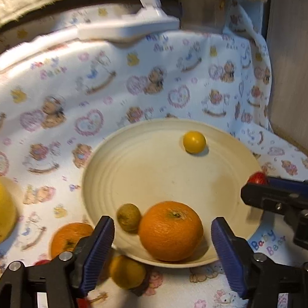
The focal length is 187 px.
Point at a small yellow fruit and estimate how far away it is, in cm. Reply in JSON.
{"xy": [194, 142], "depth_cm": 22.7}
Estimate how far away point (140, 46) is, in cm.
17.8
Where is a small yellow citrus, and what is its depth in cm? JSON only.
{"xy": [127, 272], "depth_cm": 12.4}
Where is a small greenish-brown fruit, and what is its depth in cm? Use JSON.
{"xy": [128, 217], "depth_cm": 15.5}
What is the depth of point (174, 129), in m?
0.255
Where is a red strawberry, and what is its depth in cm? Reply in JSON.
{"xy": [258, 178], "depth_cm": 14.1}
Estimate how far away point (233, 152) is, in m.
0.226
